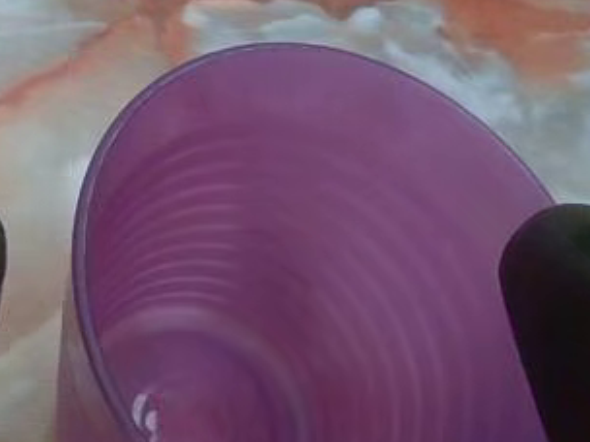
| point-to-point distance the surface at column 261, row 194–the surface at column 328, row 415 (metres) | 0.052 |
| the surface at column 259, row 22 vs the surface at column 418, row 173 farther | surface at column 259, row 22 |
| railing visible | no |
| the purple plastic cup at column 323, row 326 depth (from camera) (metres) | 0.161 |
